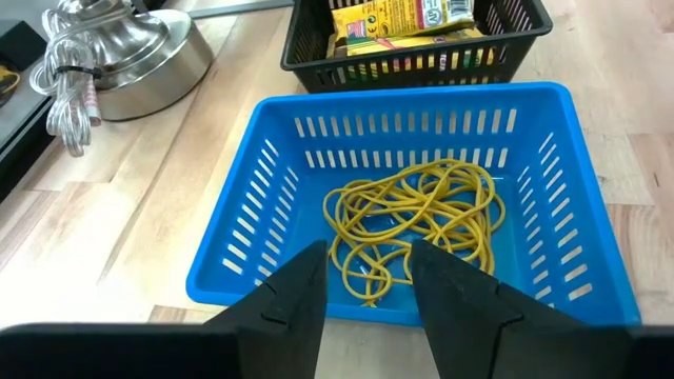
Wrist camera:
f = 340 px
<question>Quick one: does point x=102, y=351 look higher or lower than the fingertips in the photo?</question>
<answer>lower</answer>
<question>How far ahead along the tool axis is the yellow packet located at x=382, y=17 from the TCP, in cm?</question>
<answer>16.1</answer>
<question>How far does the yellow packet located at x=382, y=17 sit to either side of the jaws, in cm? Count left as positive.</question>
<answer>-1.8</answer>
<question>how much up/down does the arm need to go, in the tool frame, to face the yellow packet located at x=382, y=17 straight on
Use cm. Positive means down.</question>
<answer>-8.9</answer>
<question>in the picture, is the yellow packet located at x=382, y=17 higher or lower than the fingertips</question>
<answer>higher</answer>
